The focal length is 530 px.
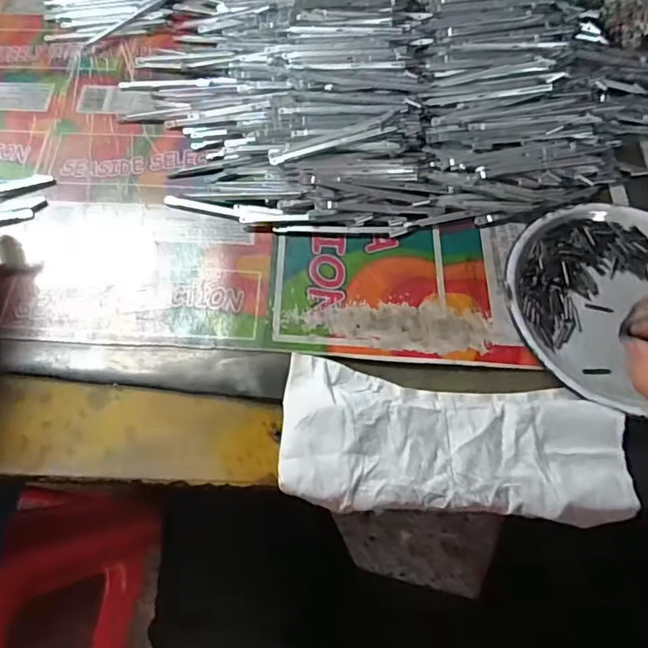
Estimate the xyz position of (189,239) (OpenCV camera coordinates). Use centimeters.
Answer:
(-9.5, -6.0, 35.4)

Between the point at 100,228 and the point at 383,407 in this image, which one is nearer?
the point at 383,407

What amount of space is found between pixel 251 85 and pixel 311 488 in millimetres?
279

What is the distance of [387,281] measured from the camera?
35.2 centimetres

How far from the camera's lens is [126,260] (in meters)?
0.347

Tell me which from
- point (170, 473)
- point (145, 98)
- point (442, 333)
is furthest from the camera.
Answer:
point (145, 98)

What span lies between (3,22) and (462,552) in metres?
0.936

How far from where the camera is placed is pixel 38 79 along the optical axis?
0.393 metres

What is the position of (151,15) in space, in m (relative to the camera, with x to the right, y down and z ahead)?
(-0.153, -0.272, 0.413)

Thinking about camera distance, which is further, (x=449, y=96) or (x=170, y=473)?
(x=449, y=96)

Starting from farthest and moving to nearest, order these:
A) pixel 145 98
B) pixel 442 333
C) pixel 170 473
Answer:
pixel 145 98, pixel 442 333, pixel 170 473

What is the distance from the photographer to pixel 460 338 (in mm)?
340

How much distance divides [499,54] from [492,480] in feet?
0.929

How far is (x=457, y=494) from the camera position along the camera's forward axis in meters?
0.303

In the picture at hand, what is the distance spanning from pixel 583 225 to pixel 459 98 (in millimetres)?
119

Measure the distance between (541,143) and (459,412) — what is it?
199mm

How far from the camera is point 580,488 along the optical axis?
310 mm

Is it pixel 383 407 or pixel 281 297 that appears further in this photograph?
pixel 281 297

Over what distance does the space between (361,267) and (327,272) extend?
23 mm

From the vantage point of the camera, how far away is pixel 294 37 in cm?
36.4

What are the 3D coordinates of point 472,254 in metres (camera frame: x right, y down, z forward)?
(0.097, -0.049, 0.360)

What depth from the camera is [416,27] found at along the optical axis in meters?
0.376

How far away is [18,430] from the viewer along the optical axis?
0.306 metres
